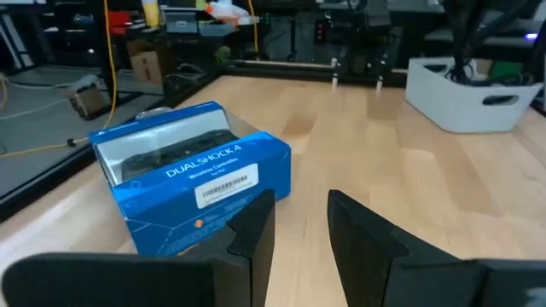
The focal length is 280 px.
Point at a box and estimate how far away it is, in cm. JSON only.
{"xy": [179, 195], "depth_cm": 23.5}
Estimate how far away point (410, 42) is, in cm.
103.1
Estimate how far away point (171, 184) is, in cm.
24.3
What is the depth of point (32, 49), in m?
3.97
